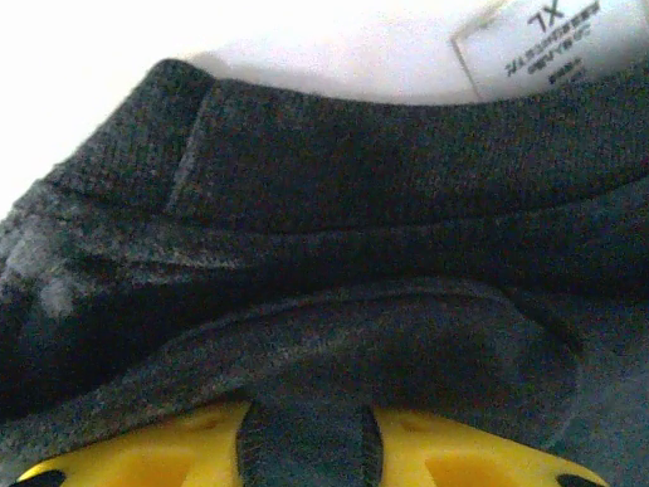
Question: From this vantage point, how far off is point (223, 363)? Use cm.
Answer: Maybe 8.0 cm.

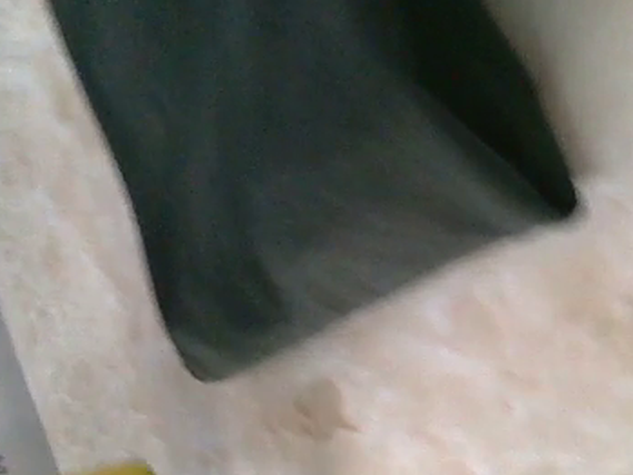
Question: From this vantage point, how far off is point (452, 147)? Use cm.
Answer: Maybe 16.3 cm.

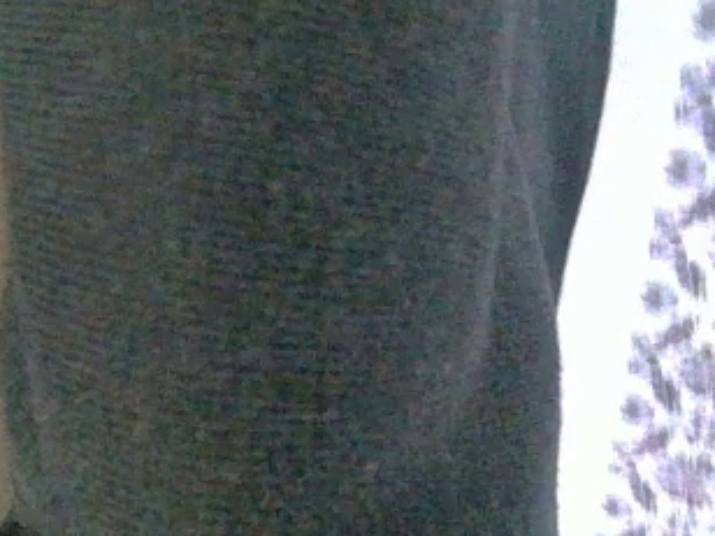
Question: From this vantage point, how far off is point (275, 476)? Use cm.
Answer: Maybe 6.7 cm.

